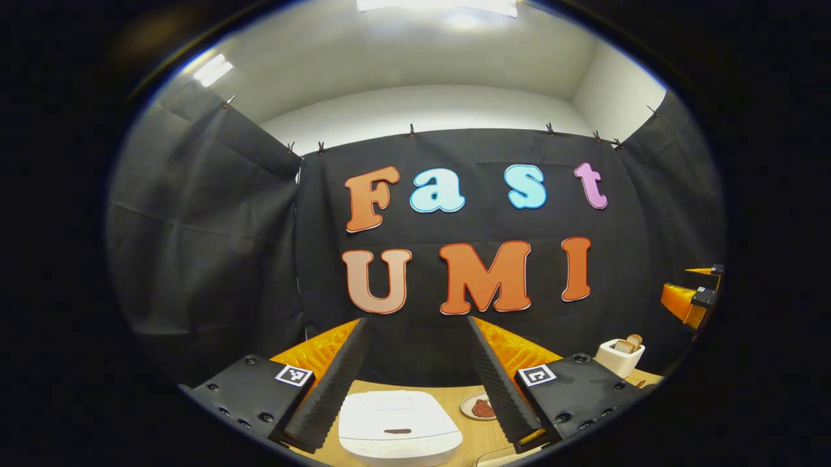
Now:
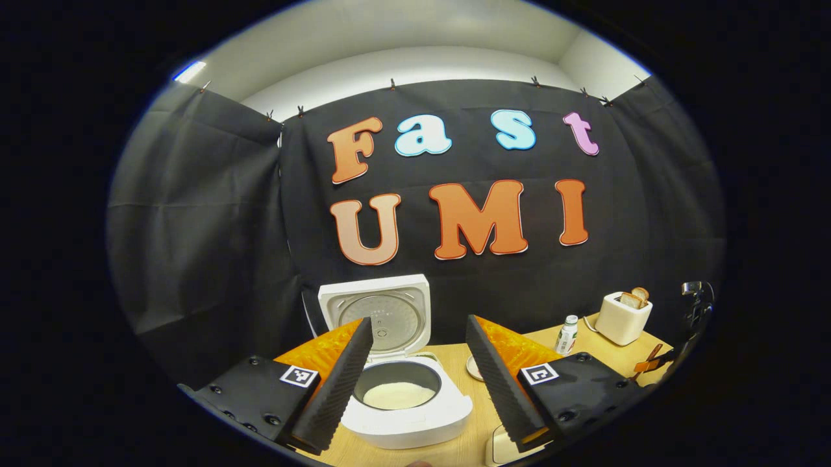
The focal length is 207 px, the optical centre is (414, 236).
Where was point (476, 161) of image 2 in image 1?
[487, 221]
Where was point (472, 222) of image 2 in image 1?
[478, 281]
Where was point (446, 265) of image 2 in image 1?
[450, 319]
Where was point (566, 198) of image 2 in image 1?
[571, 257]
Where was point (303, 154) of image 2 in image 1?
[320, 195]
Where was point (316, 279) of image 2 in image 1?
[321, 319]
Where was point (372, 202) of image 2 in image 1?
[384, 256]
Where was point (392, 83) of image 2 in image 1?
[411, 129]
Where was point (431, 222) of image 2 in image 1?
[439, 279]
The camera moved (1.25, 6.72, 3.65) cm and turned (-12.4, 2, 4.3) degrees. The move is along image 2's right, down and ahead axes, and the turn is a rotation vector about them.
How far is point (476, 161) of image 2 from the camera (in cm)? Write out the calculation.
Match in image 1: (487, 221)
Lens distortion: too large to triangulate
Depth ≈ 73.1 cm
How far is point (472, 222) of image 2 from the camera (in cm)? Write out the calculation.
Match in image 1: (478, 281)
Lens distortion: too large to triangulate
Depth ≈ 74.6 cm
